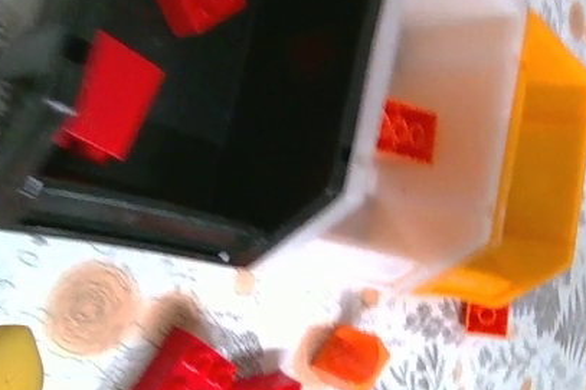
Which sideways direction should the gripper take to line up with the yellow bin @ x=529, y=249?
right

Toward the yellow bin @ x=529, y=249: must the orange lego @ x=350, y=360 shift left or right in the frame?
right

To steer the gripper away from the orange lego @ x=350, y=360, which vertical direction in the image is correct?
up

If the orange lego @ x=350, y=360 were slid to the yellow bin @ x=529, y=249, which way would it move in the image, down or up?
up

